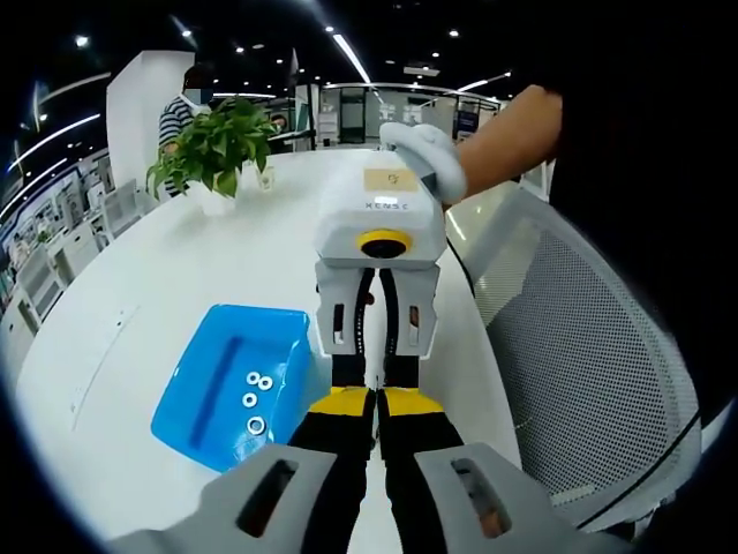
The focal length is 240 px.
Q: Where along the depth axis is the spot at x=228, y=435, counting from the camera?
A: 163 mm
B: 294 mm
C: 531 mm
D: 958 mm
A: A
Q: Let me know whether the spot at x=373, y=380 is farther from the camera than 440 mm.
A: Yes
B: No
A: B
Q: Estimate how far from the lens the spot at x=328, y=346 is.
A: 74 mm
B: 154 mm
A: B
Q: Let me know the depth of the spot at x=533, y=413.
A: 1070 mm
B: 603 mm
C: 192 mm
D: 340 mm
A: C
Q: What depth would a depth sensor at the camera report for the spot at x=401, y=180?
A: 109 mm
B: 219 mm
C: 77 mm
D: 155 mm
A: A
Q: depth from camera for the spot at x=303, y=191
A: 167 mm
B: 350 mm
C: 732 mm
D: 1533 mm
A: C
